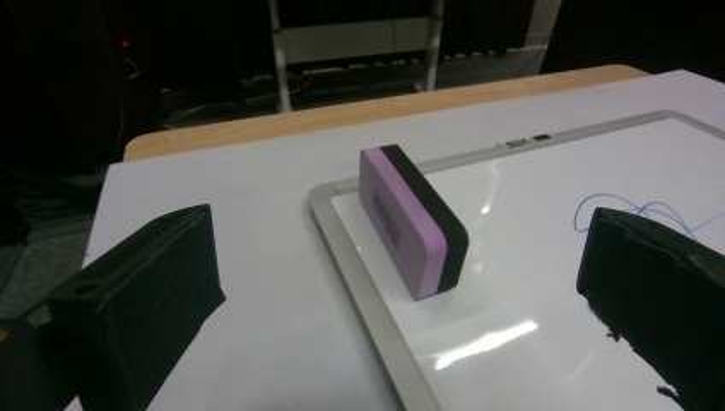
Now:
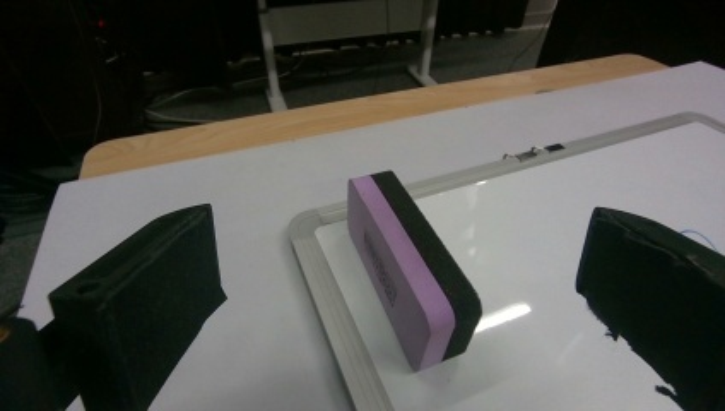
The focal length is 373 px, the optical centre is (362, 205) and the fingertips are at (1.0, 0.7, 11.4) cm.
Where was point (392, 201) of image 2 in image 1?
[397, 165]
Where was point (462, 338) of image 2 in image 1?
[454, 265]
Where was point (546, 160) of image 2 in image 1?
[534, 147]
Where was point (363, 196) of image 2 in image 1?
[373, 161]
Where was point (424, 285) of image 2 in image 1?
[422, 221]
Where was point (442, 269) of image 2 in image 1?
[437, 211]
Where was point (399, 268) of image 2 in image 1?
[402, 211]
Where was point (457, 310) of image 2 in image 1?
[449, 240]
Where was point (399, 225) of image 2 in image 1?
[402, 181]
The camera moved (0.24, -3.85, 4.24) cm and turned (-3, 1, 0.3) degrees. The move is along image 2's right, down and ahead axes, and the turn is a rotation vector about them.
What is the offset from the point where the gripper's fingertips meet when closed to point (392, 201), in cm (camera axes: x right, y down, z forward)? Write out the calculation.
Same point in image 1: (397, 165)
Lens distortion: small
Corrected for the turn = (397, 165) rotated by (3, -1, -0.3) degrees = (390, 145)
Shift in y = 145 - 201 = -56 px
Pixels from centre = 145 - 205 = -60 px
Depth = (focal length * move down - pixels from centre * move ahead) / shift = (373 * (-3.85) - (-60) * 4.24) / (-56) = (-1436.05 - (-254.4)) / (-56) = -1181.65 / (-56) = 21.1 cm
Right of the camera = (x - centre x) * depth / focal length = (392 - 362) * 21.1 / 373 = 1.7 cm
Down from the camera = (y - centre y) * depth / focal length = (201 - 205) * 21.1 / 373 = -0.2 cm
From the fingertips = (right, down, depth) - fingertips = (1.7, -0.2, 21.1) - (1.0, 0.7, 11.4) = (0.7, -0.9, 9.7) cm
Is that point where the fingertips would close? no
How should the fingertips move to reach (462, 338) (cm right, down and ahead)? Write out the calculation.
Same point in image 1: (454, 265)
Lens distortion: small
Corrected for the turn = (454, 265) rotated by (3, -1, -0.3) degrees = (447, 244)
Shift in y = 244 - 338 = -94 px
Pixels from centre = 244 - 205 = 39 px
Depth = (focal length * move down - pixels from centre * move ahead) / shift = (373 * (-3.85) - 39 * 4.24) / (-94) = (-1436.05 - 165.36) / (-94) = -1601.41 / (-94) = 17.0 cm
Right of the camera = (x - centre x) * depth / focal length = (462 - 362) * 17.0 / 373 = 4.6 cm
Down from the camera = (y - centre y) * depth / focal length = (338 - 205) * 17.0 / 373 = 6.1 cm
From the fingertips = (right, down, depth) - fingertips = (4.6, 6.1, 17.0) - (1.0, 0.7, 11.4) = (3.6, 5.4, 5.6) cm
Is that point where the fingertips would close? no
